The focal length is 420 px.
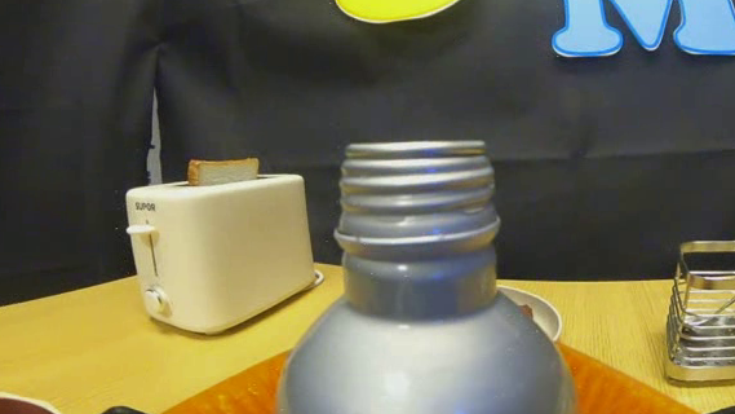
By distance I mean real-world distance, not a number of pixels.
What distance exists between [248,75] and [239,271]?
0.54m

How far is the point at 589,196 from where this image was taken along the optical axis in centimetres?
53.5

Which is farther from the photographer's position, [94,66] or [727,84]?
[94,66]

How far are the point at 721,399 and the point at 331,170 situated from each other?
658 mm

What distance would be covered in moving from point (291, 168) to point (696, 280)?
2.198 feet

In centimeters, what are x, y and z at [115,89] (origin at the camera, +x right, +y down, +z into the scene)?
(-63.2, -30.8, 87.3)

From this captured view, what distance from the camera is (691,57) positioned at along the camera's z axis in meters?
0.44

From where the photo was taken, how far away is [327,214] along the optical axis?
2.413 feet

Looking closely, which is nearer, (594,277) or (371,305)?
(371,305)

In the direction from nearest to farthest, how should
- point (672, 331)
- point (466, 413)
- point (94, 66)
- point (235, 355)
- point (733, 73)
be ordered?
point (466, 413)
point (672, 331)
point (235, 355)
point (733, 73)
point (94, 66)

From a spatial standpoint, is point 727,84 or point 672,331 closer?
point 672,331

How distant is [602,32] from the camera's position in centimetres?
49.3

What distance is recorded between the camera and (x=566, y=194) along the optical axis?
551mm

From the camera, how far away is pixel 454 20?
594mm

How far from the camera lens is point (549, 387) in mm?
73

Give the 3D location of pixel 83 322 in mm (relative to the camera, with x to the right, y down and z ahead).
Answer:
(-326, 155, 384)

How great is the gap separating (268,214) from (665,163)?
52.7 centimetres

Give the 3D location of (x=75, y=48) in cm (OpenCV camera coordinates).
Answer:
(-71.6, -40.1, 76.3)

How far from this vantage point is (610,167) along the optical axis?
1.698 ft

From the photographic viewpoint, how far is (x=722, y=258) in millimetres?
432

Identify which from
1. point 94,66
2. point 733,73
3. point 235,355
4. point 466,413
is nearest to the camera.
point 466,413

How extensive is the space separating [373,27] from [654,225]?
1.876 ft

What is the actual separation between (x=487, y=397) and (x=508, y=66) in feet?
1.97
